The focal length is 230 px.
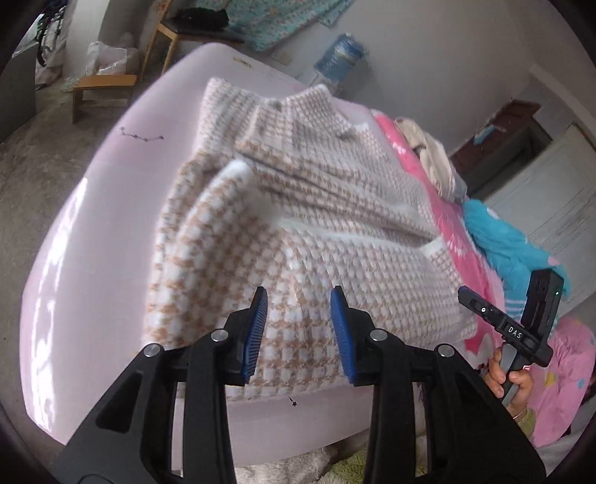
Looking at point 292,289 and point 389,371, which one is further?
point 292,289

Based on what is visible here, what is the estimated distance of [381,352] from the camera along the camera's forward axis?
0.067 meters

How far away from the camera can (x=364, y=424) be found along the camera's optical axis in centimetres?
16.7

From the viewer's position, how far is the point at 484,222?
728 mm

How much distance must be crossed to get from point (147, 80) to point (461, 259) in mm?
1666

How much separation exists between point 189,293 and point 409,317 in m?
0.211

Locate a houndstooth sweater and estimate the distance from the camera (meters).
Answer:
(317,231), 0.223 meters

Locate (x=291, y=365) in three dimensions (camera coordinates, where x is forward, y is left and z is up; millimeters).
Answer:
(143, 5, -90)

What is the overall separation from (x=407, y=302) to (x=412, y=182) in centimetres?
31.4

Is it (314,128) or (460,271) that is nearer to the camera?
(314,128)

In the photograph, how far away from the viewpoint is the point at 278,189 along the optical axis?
22.8 centimetres

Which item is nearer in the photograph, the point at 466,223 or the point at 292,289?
the point at 292,289

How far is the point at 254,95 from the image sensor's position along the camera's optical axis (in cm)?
30.0

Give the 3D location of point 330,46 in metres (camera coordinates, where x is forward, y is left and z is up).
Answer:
(1.272, -0.248, 1.454)

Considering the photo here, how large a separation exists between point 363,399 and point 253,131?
0.317 meters

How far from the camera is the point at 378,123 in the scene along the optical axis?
2.294 feet

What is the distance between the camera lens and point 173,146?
201 mm

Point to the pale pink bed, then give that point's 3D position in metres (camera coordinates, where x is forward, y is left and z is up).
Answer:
(111, 178), at (0.148, 0.166, 0.052)

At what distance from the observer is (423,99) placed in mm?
1766
